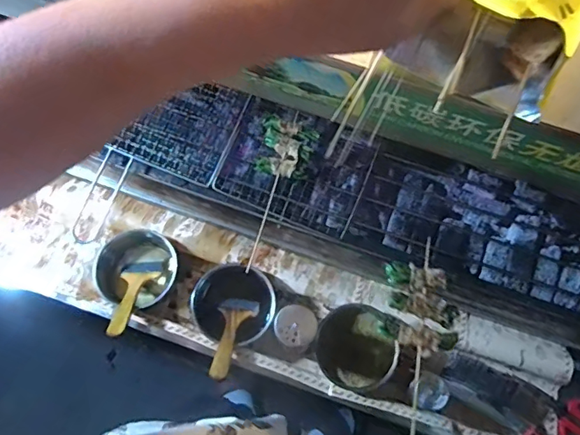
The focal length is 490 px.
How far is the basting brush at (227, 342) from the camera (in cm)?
79.0
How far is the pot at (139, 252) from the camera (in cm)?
85.2
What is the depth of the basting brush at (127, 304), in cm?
79.8
